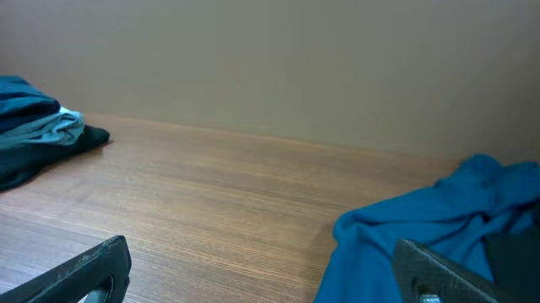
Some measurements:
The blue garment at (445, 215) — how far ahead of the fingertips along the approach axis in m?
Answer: 0.231 m.
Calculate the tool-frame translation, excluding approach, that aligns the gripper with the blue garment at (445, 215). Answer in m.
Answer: Right 0.241 m and down 0.163 m.
